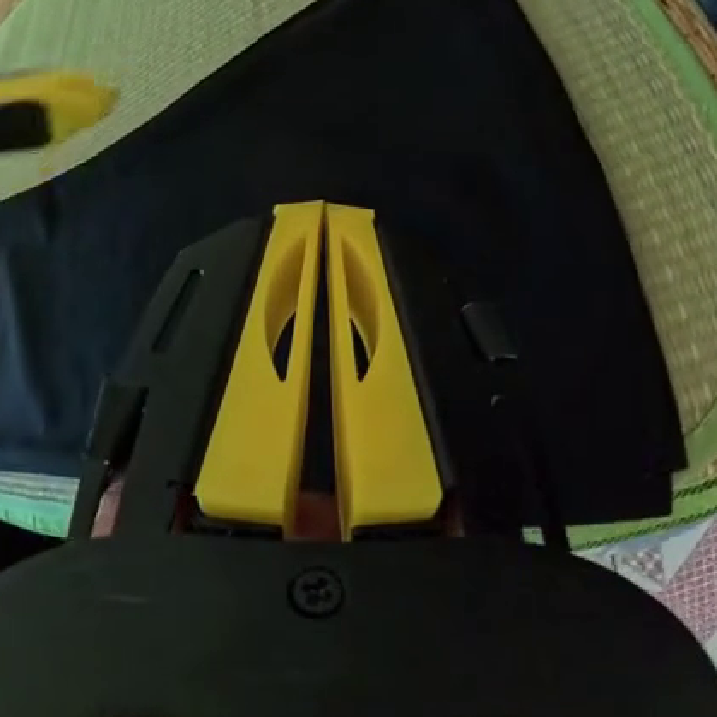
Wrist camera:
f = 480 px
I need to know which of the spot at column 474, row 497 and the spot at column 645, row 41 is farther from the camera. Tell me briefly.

The more distant is the spot at column 645, row 41.

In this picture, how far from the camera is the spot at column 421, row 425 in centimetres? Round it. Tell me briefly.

8 centimetres.

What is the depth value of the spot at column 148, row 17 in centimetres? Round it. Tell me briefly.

Close to 28 centimetres.

